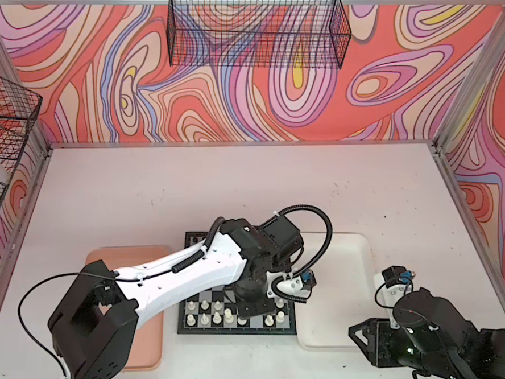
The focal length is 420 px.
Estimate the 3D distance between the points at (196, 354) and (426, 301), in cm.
49.4
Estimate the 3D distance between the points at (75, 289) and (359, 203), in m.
0.827
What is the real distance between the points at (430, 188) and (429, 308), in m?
0.720
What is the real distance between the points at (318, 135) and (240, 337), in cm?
65.9
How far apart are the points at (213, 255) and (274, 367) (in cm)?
41.1
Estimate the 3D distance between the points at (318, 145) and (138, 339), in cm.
73.6
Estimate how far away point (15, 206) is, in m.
1.111
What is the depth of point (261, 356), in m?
0.855
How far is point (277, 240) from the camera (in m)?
0.668
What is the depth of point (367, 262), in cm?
98.6
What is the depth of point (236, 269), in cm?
57.4
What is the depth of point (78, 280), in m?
0.490
